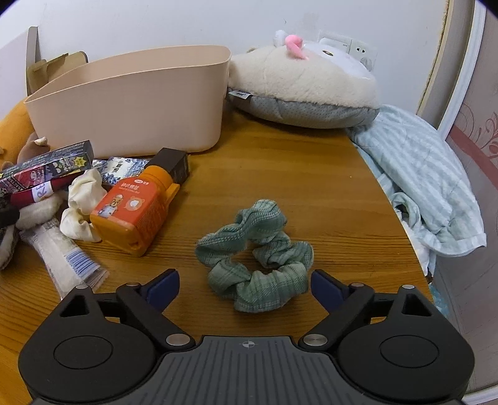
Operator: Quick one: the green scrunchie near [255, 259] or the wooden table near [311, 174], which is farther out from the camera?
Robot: the wooden table
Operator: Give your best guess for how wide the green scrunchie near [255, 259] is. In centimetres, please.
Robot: 7.0 cm
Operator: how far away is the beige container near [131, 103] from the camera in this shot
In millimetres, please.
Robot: 203 mm
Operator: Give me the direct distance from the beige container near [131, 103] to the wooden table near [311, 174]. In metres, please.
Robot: 0.227 m
